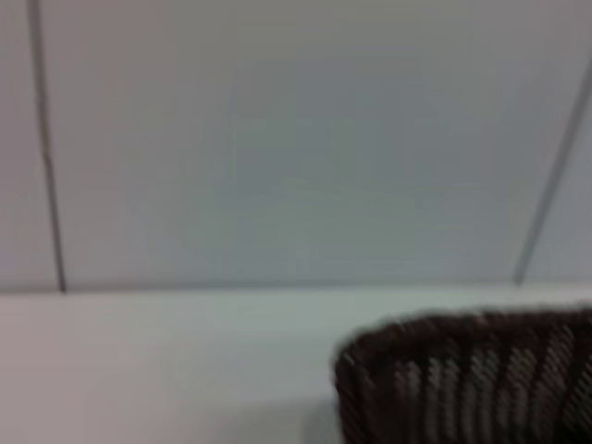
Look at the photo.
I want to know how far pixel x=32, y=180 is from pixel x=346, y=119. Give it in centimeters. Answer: About 27.6 centimeters.
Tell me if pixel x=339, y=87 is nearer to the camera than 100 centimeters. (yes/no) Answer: Yes
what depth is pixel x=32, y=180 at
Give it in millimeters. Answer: 489 millimeters from the camera.
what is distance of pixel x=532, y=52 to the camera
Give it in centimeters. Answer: I'd say 48.7 centimeters.
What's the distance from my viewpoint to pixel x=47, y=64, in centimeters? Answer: It's 44.3 centimeters away.
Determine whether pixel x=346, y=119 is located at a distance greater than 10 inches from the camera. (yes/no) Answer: Yes
